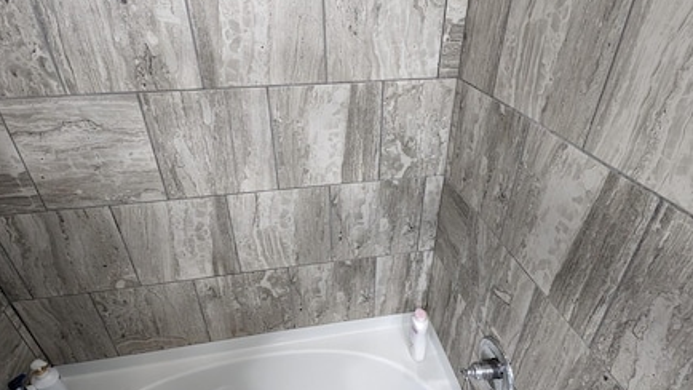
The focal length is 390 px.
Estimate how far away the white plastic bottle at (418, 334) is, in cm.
127.0
